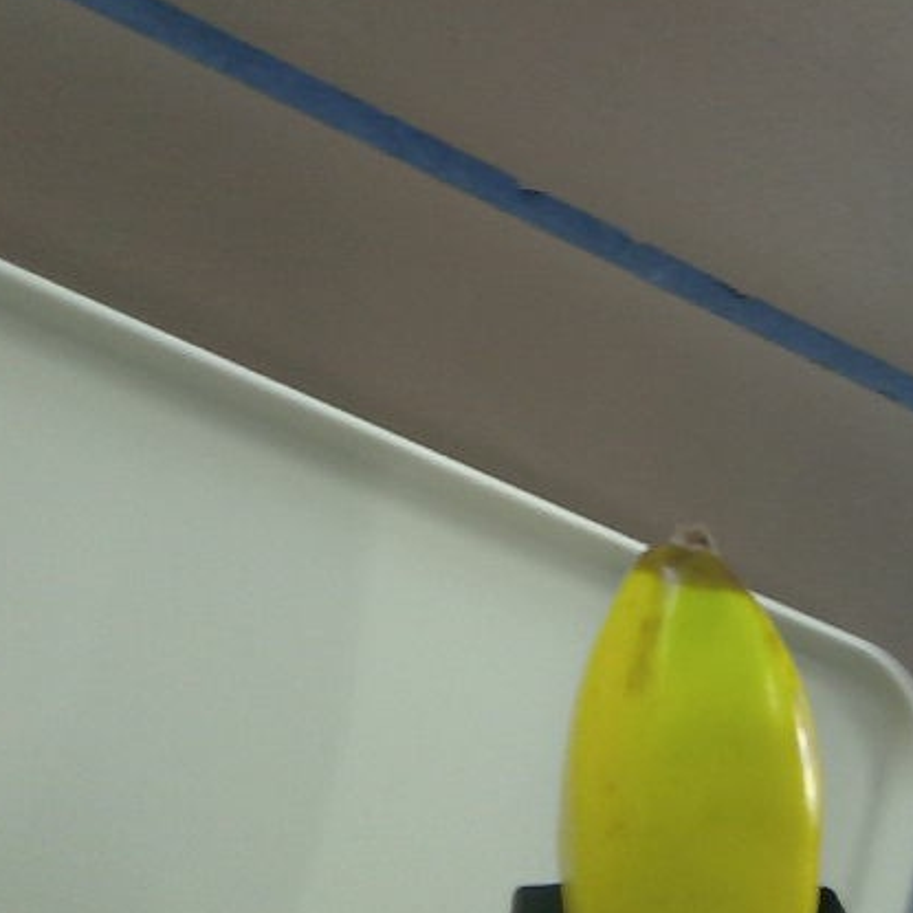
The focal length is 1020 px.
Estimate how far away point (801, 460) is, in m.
0.29
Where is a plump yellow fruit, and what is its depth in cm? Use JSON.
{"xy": [689, 801], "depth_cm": 13.1}
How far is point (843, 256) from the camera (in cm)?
29.8
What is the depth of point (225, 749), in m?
0.22
